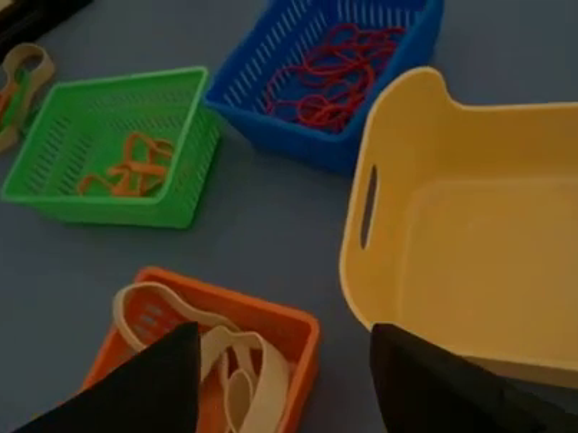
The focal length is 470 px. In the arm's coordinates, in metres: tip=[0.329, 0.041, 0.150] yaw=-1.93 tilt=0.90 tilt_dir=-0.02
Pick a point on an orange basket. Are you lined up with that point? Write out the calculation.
Orange basket: at (287, 324)
Spot straight below the gripper: (388, 425)
Offset right in the picture ≈ -0.037 m
Offset up in the picture ≈ 0.044 m
Picture right, in the arm's axes = (cos(yaw), sin(yaw)) = (cos(-1.93), sin(-1.93)) = (-0.352, -0.936)
Picture up, in the arm's axes = (-sin(yaw), cos(yaw)) = (0.936, -0.352)
Move = offset right × picture right + offset up × picture up = -0.037 × (-0.352, -0.936) + 0.044 × (0.936, -0.352) = (0.054, 0.019) m
New position = tip + move = (0.329, 0.041) + (0.054, 0.019) = (0.383, 0.060) m
Distance to move = √(0.054² + 0.019²) = 0.057 m
Lined up (within 0.02 m)? 0.057 ≥ 0.02, so no
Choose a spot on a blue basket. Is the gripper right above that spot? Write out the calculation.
Blue basket: at (296, 22)
Spot straight below the gripper: (388, 425)
Offset right in the picture ≈ -0.024 m
Offset up in the picture ≈ 0.287 m
Picture right, in the arm's axes = (cos(yaw), sin(yaw)) = (cos(-1.93), sin(-1.93)) = (-0.352, -0.936)
Picture up, in the arm's axes = (-sin(yaw), cos(yaw)) = (0.936, -0.352)
Move = offset right × picture right + offset up × picture up = -0.024 × (-0.352, -0.936) + 0.287 × (0.936, -0.352) = (0.277, -0.079) m
New position = tip + move = (0.329, 0.041) + (0.277, -0.079) = (0.606, -0.038) m
Distance to move = √(0.277² + (-0.079)²) = 0.288 m
Lined up (within 0.02 m)? 0.288 ≥ 0.02, so no
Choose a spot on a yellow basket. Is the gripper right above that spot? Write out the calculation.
Yellow basket: at (522, 241)
Spot straight below the gripper: (388, 425)
Offset right in the picture ≈ 0.083 m
Offset up in the picture ≈ 0.091 m
Picture right, in the arm's axes = (cos(yaw), sin(yaw)) = (cos(-1.93), sin(-1.93)) = (-0.352, -0.936)
Picture up, in the arm's axes = (-sin(yaw), cos(yaw)) = (0.936, -0.352)
Move = offset right × picture right + offset up × picture up = 0.083 × (-0.352, -0.936) + 0.091 × (0.936, -0.352) = (0.056, -0.110) m
New position = tip + move = (0.329, 0.041) + (0.056, -0.110) = (0.385, -0.069) m
Distance to move = √(0.056² + (-0.110)²) = 0.123 m
Lined up (within 0.02 m)? 0.123 ≥ 0.02, so no
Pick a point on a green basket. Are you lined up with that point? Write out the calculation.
Green basket: at (147, 102)
Spot straight below the gripper: (388, 425)
Offset right in the picture ≈ -0.147 m
Offset up in the picture ≈ 0.245 m
Picture right, in the arm's axes = (cos(yaw), sin(yaw)) = (cos(-1.93), sin(-1.93)) = (-0.352, -0.936)
Picture up, in the arm's axes = (-sin(yaw), cos(yaw)) = (0.936, -0.352)
Move = offset right × picture right + offset up × picture up = -0.147 × (-0.352, -0.936) + 0.245 × (0.936, -0.352) = (0.281, 0.051) m
New position = tip + move = (0.329, 0.041) + (0.281, 0.051) = (0.610, 0.092) m
Distance to move = √(0.281² + 0.051²) = 0.286 m
Lined up (within 0.02 m)? 0.286 ≥ 0.02, so no
